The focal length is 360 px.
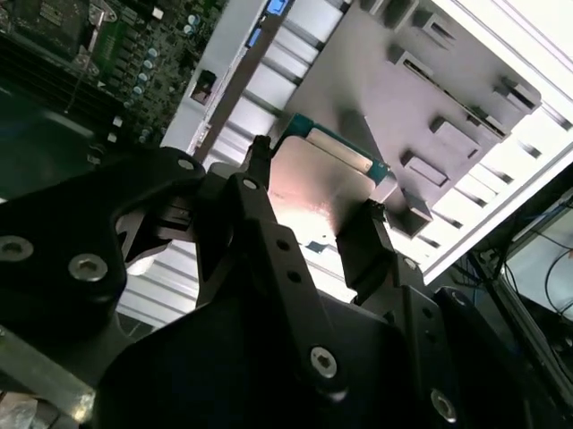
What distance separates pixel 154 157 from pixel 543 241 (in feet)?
5.293

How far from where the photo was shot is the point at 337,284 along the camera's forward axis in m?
0.526

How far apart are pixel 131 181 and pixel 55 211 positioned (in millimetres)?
21

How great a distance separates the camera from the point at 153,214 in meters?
0.100

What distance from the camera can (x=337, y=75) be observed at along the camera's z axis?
35.7 centimetres

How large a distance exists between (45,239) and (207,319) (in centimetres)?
3.3

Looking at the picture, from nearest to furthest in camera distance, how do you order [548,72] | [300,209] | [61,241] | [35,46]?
[61,241] < [300,209] < [35,46] < [548,72]

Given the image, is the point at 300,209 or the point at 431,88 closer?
the point at 300,209

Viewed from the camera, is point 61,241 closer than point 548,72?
Yes

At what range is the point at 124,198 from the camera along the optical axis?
0.083 meters

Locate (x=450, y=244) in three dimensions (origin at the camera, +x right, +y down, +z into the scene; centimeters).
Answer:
(22.4, 4.3, 47.9)

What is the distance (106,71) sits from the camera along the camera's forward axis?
34.4 cm

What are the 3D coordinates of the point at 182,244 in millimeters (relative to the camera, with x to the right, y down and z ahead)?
(-142, 44, 492)

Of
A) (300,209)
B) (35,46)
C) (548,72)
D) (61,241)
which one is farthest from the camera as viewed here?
(548,72)

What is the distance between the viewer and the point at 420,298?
9.7cm

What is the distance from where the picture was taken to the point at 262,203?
0.102 m

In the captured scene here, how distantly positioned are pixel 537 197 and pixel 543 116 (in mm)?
1138

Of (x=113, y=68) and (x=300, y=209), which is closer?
(x=300, y=209)

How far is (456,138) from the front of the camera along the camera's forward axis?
37.7 cm

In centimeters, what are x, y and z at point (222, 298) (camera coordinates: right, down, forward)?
(-1.4, 1.9, 7.8)

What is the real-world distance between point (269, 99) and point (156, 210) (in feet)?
1.002

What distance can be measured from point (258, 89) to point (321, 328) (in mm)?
342

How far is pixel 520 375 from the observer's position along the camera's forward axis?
0.088 metres
